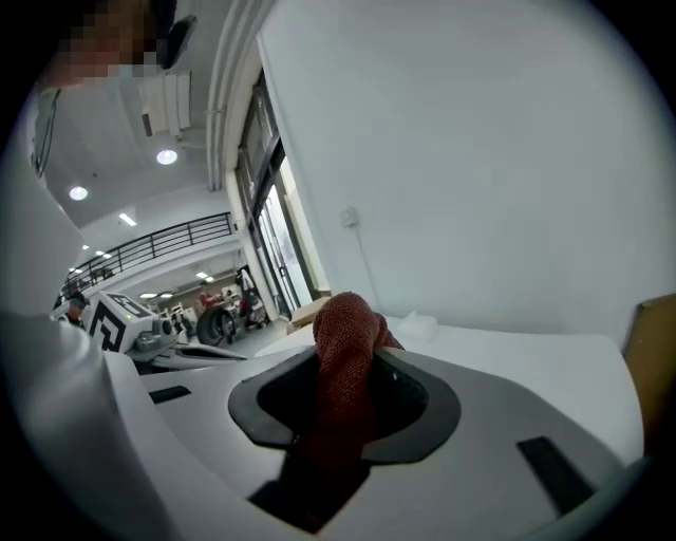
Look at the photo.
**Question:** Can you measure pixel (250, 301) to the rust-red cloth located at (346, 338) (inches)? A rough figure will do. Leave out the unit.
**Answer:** 162

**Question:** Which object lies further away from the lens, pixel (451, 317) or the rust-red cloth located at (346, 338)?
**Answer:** pixel (451, 317)

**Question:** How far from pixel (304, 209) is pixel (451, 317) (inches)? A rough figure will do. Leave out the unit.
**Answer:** 39

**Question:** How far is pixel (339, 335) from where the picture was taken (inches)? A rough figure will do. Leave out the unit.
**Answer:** 4

